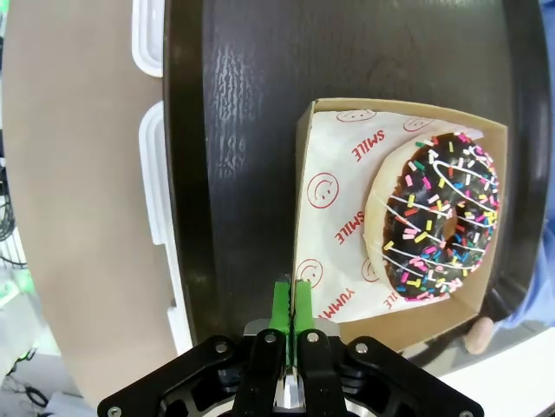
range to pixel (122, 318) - 43.8 centimetres.
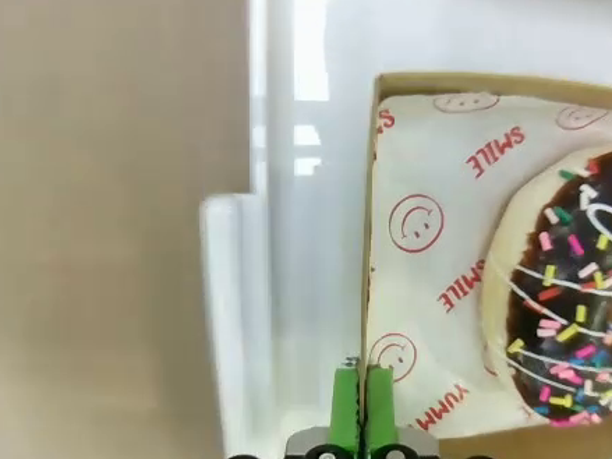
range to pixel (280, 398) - 18.8 centimetres.
